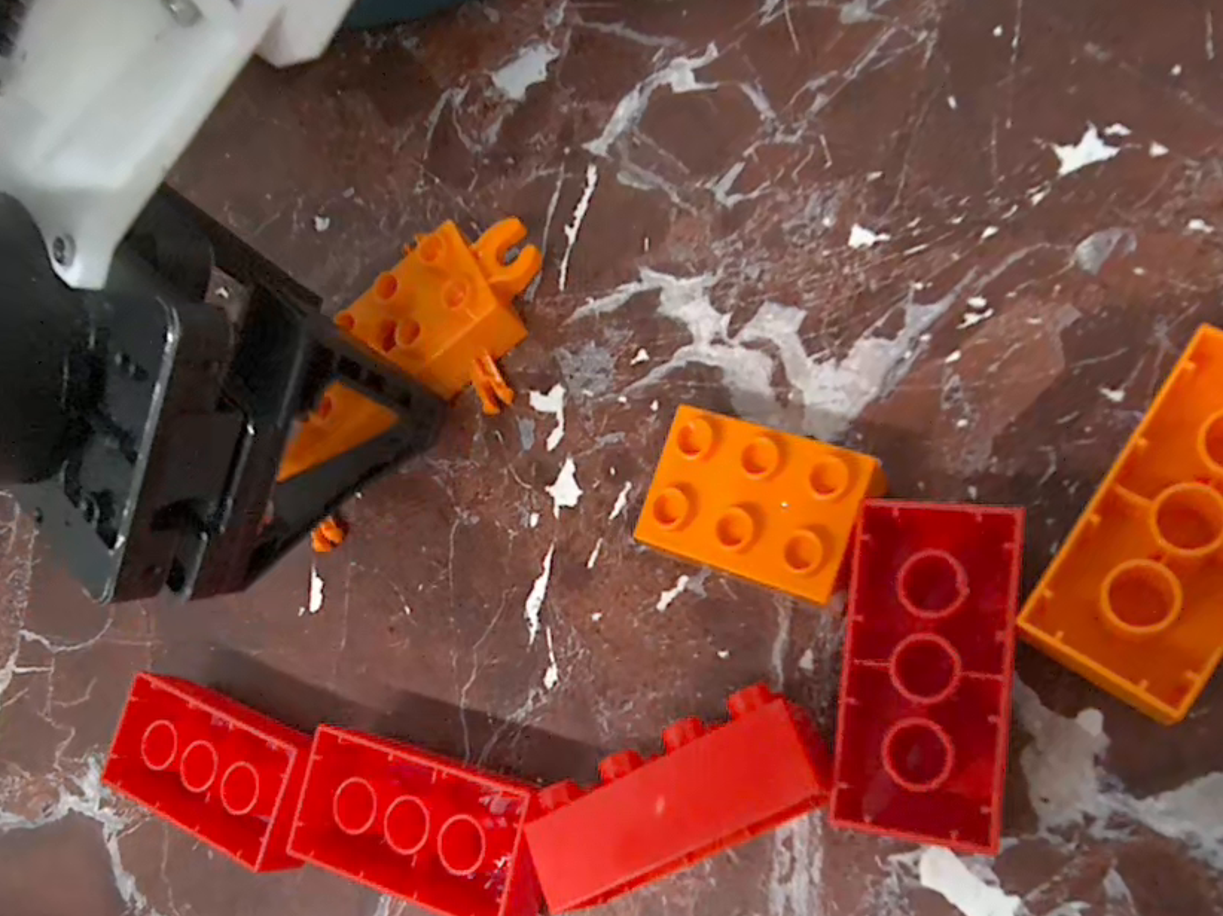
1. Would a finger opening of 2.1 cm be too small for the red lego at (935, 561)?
yes
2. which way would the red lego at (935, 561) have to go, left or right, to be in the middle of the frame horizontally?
left
